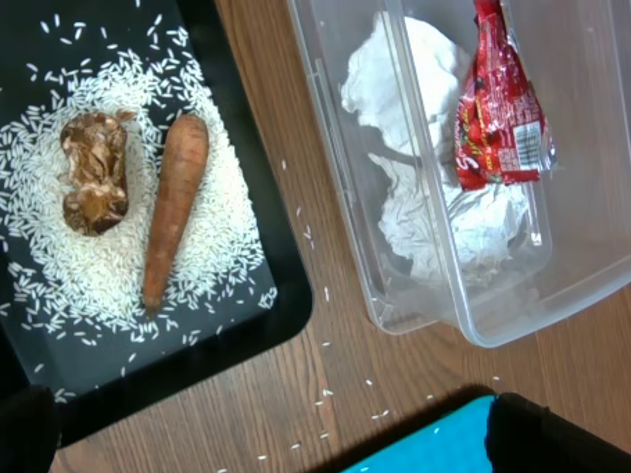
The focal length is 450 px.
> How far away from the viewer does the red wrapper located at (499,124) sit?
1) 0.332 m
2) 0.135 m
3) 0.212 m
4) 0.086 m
1
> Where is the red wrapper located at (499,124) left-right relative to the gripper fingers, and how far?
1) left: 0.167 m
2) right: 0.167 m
2
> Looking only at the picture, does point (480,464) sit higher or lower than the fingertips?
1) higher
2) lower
2
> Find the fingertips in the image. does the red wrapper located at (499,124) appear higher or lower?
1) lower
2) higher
2
